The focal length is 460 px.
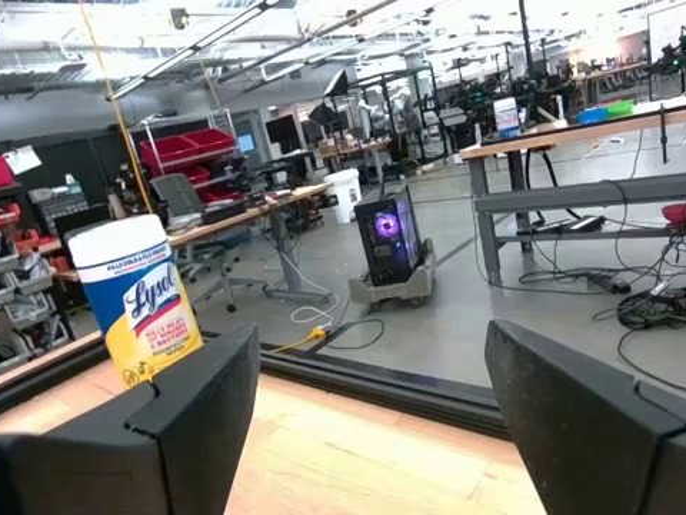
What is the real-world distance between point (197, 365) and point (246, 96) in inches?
202.08

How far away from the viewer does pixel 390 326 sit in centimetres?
246.0

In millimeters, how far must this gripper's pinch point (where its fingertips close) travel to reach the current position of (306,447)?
326

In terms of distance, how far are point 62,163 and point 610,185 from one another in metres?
4.329

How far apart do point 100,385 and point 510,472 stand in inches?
21.36

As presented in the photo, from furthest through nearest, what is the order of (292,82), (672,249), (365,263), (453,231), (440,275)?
(292,82) > (453,231) > (365,263) > (440,275) > (672,249)

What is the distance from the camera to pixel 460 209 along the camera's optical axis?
438.2 centimetres

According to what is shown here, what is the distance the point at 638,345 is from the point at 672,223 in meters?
0.778

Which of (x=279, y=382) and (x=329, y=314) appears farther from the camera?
(x=329, y=314)

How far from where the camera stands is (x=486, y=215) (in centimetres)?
252.9

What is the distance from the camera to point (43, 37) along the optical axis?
12.320 feet

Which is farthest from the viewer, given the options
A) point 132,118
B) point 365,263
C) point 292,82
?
point 292,82

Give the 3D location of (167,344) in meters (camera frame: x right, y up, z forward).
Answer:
(-0.201, -0.099, 0.526)

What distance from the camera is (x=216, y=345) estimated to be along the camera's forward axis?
8.8 centimetres

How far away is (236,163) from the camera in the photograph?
4851 millimetres

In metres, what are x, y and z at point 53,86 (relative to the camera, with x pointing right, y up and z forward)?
(-2.755, 1.625, 4.318)

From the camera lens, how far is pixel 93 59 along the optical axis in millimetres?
4204

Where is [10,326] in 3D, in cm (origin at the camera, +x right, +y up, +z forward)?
(-144.5, -30.1, 196.0)

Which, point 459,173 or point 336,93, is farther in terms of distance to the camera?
point 459,173

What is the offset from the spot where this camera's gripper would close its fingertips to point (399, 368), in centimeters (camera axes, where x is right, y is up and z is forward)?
(23.9, -46.7, 194.4)

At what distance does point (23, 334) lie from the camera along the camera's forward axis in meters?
1.972

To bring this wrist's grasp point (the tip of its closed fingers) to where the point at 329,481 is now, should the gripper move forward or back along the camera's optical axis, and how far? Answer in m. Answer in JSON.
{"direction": "forward", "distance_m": 0.243}

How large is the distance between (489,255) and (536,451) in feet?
8.744

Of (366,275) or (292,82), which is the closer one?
(366,275)

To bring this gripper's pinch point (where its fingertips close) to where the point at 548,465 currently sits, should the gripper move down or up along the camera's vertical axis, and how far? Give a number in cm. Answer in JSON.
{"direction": "down", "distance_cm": 1.8}

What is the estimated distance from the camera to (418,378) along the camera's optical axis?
44.5 cm

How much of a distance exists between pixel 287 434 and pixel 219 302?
3.202 m
